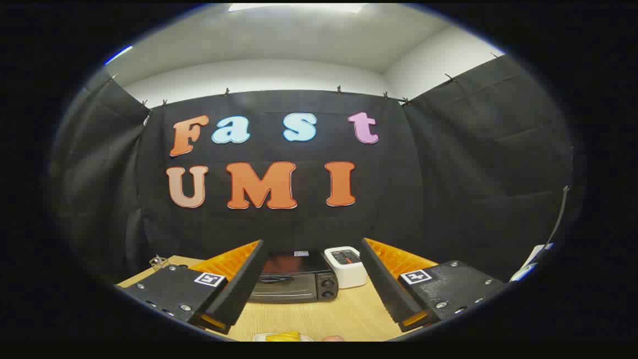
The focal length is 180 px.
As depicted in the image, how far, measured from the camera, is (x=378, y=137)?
104.2 cm

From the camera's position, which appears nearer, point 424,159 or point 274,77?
point 424,159

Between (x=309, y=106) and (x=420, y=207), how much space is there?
3.230 ft

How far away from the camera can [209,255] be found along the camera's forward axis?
777 millimetres

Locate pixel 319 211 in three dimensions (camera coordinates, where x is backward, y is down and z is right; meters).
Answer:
(-0.908, 0.187, 0.001)

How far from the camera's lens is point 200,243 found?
0.779m

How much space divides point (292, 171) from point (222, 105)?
65.2 cm

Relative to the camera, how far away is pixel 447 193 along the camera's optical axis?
0.847 metres

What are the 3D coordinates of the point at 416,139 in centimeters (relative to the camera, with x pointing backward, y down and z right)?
(-106.2, -30.5, 65.8)

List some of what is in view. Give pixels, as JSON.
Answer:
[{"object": "table", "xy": [341, 317]}, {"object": "toaster oven", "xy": [292, 277]}]

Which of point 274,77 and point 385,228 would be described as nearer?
point 385,228

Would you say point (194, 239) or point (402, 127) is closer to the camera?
point (194, 239)

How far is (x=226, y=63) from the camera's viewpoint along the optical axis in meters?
1.379

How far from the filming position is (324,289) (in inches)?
15.28

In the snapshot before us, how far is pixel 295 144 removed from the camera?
0.937m

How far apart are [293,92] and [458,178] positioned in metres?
1.135

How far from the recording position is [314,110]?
38.80 inches

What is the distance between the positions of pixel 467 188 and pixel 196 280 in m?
1.100
